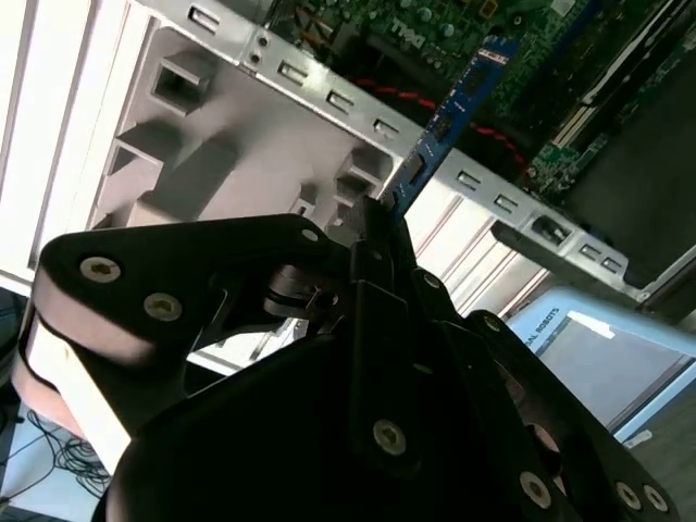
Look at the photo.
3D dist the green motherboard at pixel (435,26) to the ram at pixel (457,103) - 19.2 centimeters.
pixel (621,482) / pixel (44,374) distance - 11.5 centimeters.
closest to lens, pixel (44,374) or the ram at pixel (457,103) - Pixel (44,374).
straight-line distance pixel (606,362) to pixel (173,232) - 48.7 centimeters.
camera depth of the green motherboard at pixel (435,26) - 29.8 centimeters.
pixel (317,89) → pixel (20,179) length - 33.7 centimeters.
